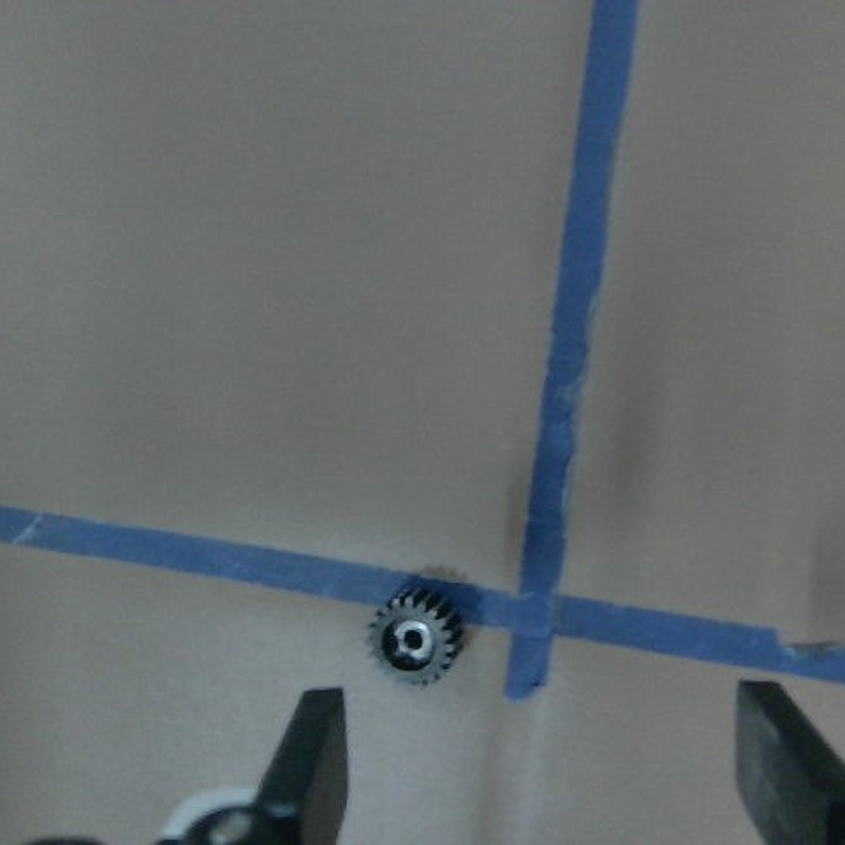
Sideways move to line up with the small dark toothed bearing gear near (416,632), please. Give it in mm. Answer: Close to 27 millimetres to the left.
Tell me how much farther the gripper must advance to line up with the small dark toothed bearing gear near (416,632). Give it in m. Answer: Close to 0.037 metres.
